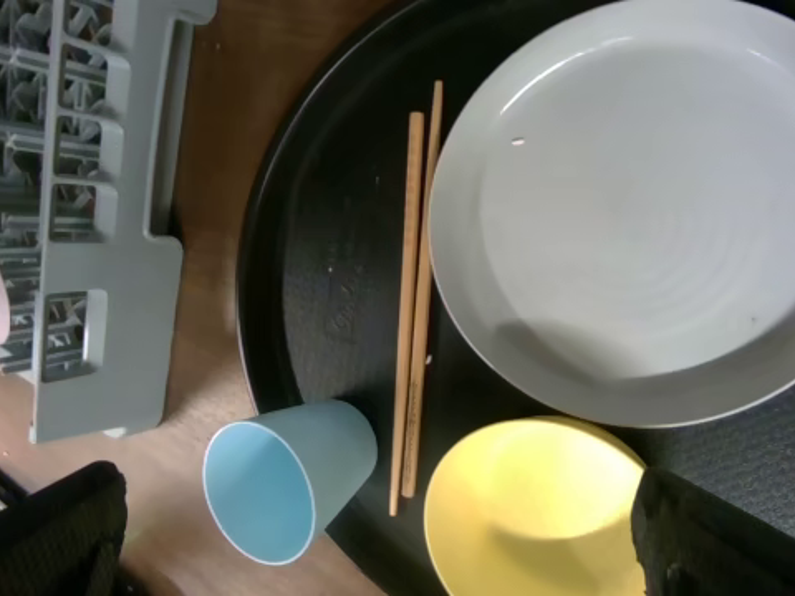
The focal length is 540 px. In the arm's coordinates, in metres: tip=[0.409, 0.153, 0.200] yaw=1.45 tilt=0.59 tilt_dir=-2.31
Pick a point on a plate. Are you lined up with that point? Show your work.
Plate: at (663, 217)
Spot straight below the gripper: (568, 331)
Offset right in the image ~ 0.040 m
Offset up in the image ~ 0.056 m
Image right, in the arm's axes = (cos(yaw), sin(yaw)) = (cos(1.45), sin(1.45)) = (0.121, 0.993)
Image up, in the arm's axes = (-sin(yaw), cos(yaw)) = (-0.993, 0.121)
Move = offset right * image right + offset up * image up = 0.040 * (0.121, 0.993) + 0.056 * (-0.993, 0.121) = (-0.051, 0.046) m
Target = tip + move = (0.409, 0.153) + (-0.051, 0.046) = (0.358, 0.199) m
Distance to move = sqrt((-0.051)**2 + 0.046**2) = 0.069 m
Lined up (within 0.02 m)? 0.069 >= 0.02, so no
